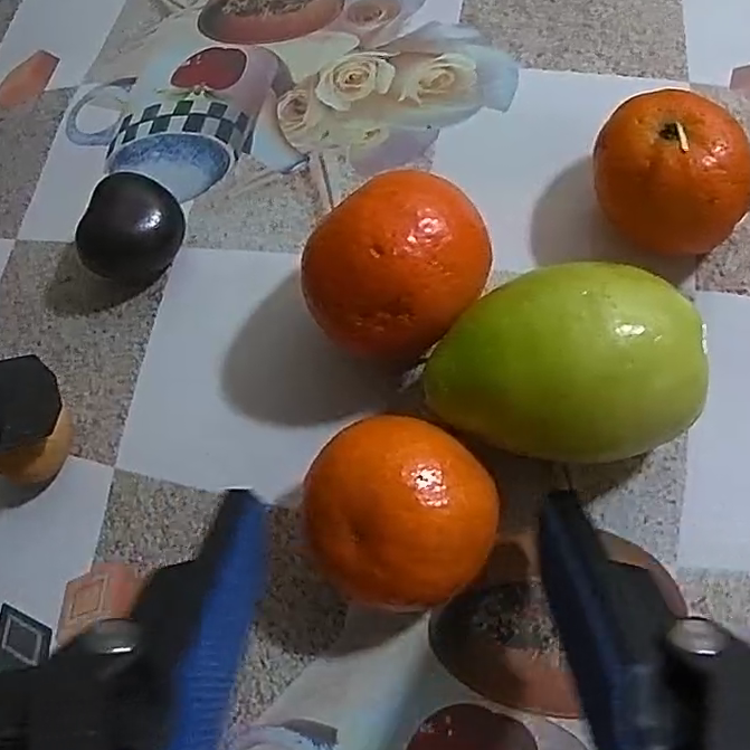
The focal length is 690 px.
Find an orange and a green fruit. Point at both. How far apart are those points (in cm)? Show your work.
Orange: at (400, 509), depth ≈ 11.1 cm
Green fruit: at (575, 362), depth ≈ 11.1 cm
Offset across the image ≈ 3.8 cm
Depth offset = 11.1 − 11.1 = 0.0 cm
Total distance = √(offset across the image² + depth offset²) = √(3.8² + 0.0²) = 3.8 cm
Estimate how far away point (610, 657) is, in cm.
7.3
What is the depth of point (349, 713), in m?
0.13
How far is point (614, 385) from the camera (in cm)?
11.1
